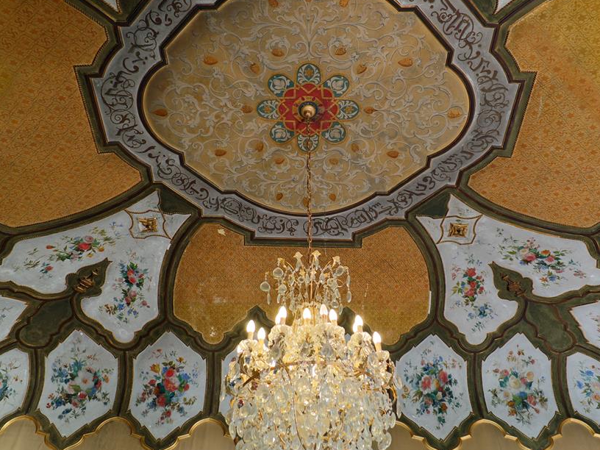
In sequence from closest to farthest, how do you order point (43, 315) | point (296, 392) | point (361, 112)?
point (296, 392), point (361, 112), point (43, 315)

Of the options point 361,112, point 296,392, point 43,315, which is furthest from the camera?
point 43,315

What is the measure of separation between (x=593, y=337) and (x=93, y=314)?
276 inches

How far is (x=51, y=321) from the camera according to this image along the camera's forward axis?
6382 millimetres

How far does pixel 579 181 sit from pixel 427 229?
1.79 meters

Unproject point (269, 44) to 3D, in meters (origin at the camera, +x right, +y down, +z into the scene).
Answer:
(-0.29, -1.72, 4.37)

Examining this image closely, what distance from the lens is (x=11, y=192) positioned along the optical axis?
4901 millimetres

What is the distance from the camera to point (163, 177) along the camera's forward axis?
540cm

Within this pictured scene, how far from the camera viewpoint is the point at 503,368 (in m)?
6.87

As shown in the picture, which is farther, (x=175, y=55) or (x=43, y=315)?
(x=43, y=315)

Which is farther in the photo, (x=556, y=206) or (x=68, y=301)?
(x=68, y=301)

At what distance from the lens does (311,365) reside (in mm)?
3888

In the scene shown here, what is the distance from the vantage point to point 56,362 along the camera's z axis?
6586 millimetres

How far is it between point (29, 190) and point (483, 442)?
670 centimetres

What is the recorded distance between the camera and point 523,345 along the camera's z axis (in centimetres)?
678

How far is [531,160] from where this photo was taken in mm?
4939

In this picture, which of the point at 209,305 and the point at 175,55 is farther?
the point at 209,305

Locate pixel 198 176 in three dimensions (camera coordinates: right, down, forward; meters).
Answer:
(-1.20, -0.58, 5.47)

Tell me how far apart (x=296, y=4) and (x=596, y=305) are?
5.47 meters

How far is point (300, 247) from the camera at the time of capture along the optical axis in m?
6.34

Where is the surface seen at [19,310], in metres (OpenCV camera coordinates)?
(-3.68, 1.12, 6.12)

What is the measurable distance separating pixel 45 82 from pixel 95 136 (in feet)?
2.28

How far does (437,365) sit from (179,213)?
174 inches
